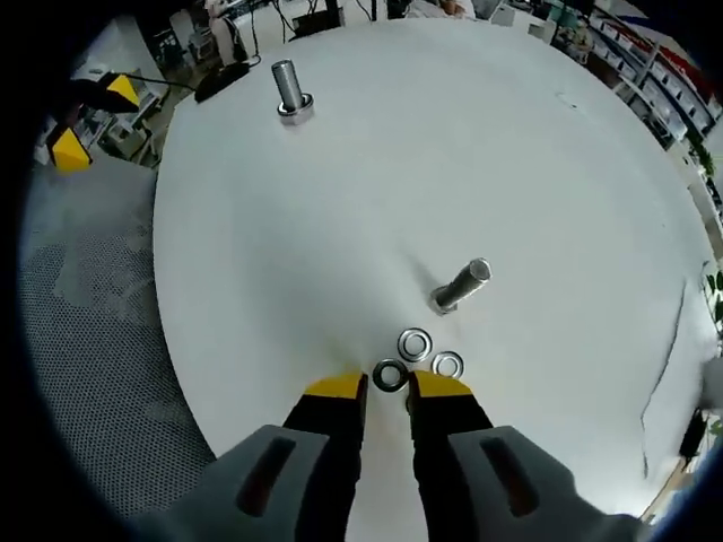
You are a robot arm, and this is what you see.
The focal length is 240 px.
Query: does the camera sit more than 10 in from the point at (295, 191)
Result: no
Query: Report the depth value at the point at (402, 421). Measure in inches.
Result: 4.5
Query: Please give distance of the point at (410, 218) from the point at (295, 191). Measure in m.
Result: 0.087
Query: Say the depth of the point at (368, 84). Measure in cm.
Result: 21.1
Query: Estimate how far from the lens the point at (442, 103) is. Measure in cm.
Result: 19.5
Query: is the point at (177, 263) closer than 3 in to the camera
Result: no
